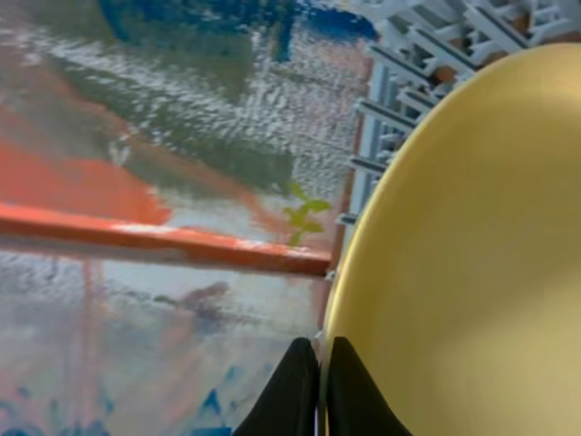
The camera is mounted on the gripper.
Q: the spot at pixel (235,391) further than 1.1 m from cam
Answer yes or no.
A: no
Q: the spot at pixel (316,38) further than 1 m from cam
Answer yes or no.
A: no
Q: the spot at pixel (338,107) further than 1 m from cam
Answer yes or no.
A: no
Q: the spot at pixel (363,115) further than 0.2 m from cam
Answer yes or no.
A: yes
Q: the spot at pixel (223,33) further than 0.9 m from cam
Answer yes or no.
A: no
